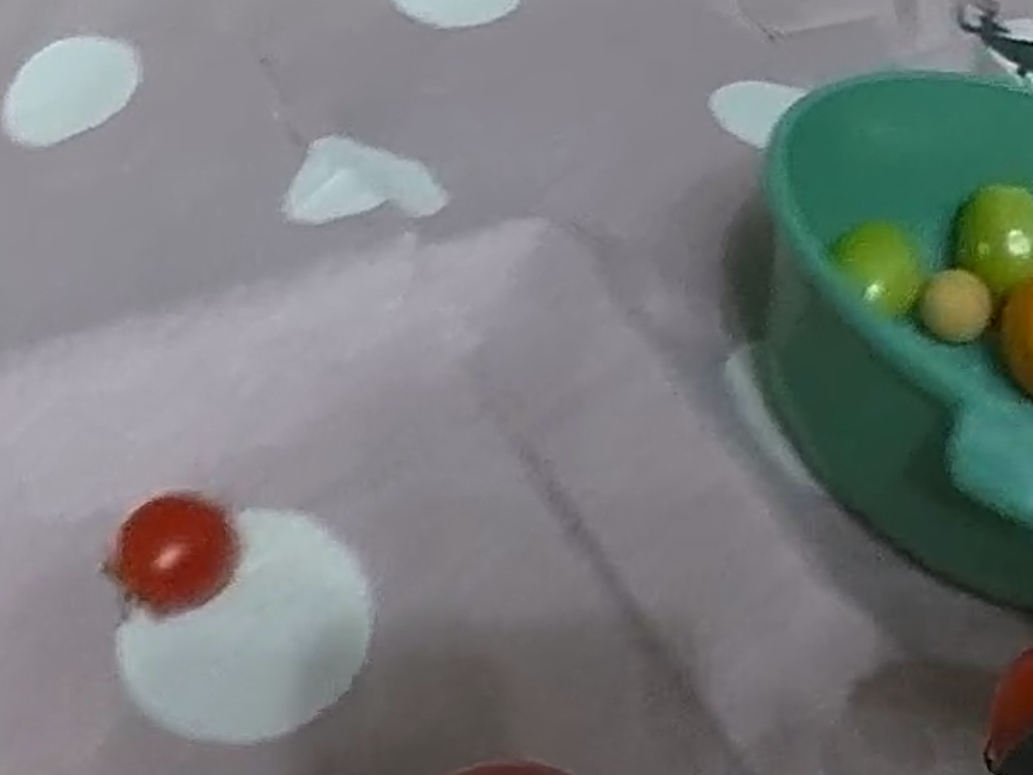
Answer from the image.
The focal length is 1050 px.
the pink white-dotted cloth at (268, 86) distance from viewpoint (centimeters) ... 43
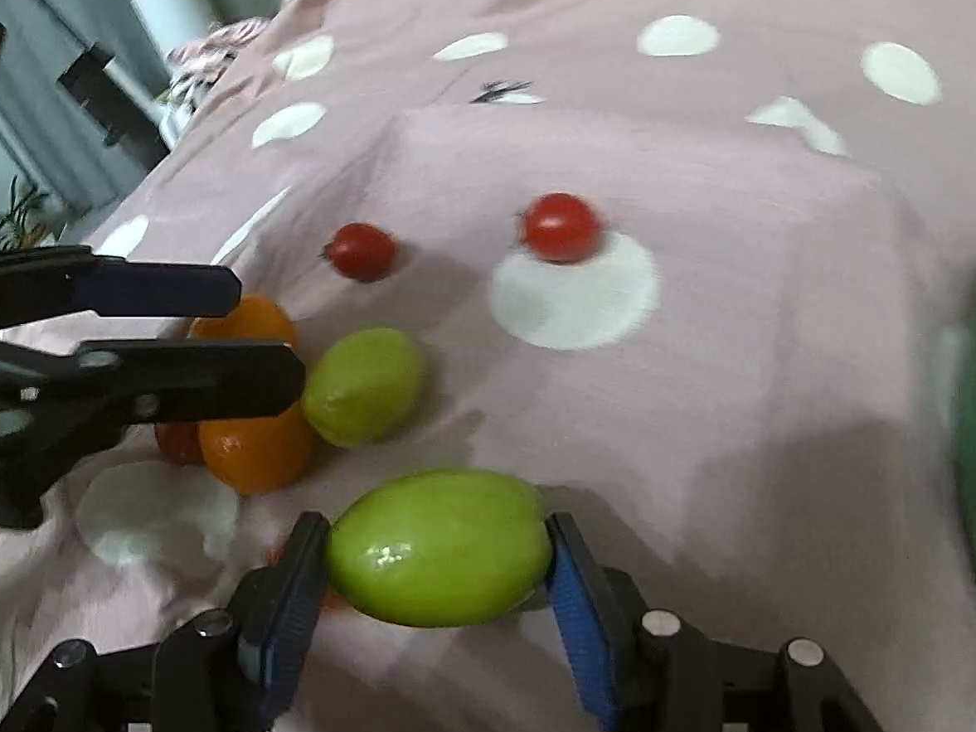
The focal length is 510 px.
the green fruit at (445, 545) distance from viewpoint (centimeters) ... 10
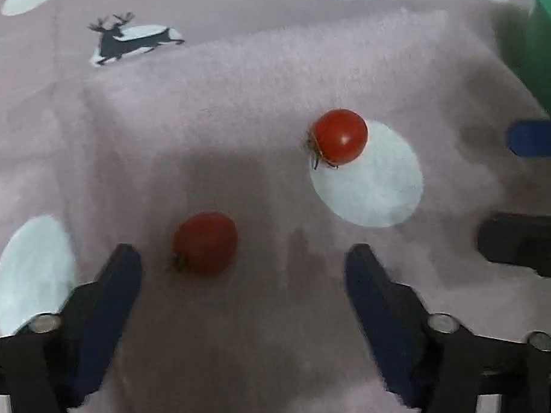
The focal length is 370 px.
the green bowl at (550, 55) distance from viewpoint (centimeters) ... 19
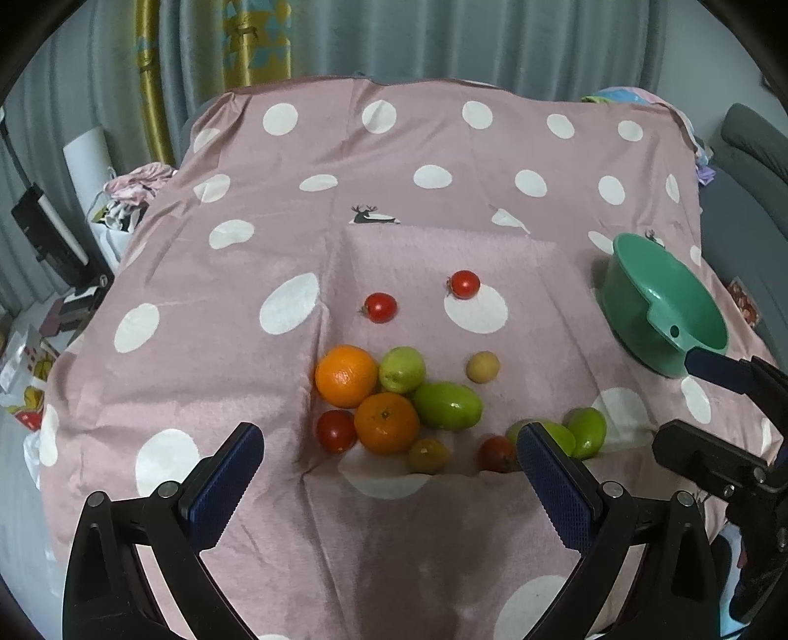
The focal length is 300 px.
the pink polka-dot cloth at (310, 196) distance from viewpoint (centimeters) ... 44
